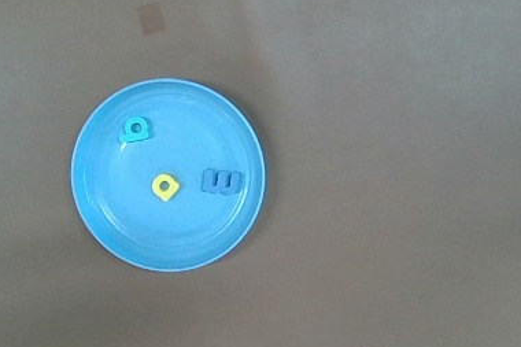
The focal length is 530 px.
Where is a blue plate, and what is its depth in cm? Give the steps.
Location: (167, 162)
Endpoints: (71, 175), (265, 175)
Size in the image = 265 - 71 = 194 px
Physical size: about 19.7 cm
Distance from the camera = focal length * physical size / size in the image = 530 * 19.7 / 194 = 53.8 cm
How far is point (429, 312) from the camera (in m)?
0.57
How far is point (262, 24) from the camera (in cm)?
54.6
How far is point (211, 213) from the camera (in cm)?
56.2
